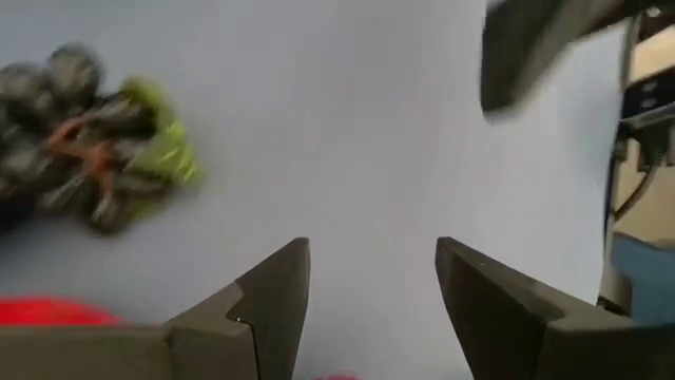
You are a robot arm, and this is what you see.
[INFO] the spot at column 331, row 45 camera distance (m): 0.229
[INFO] depth to the spot at column 582, row 232 (m): 0.268
[INFO] the spot at column 297, row 59 depth (m): 0.218
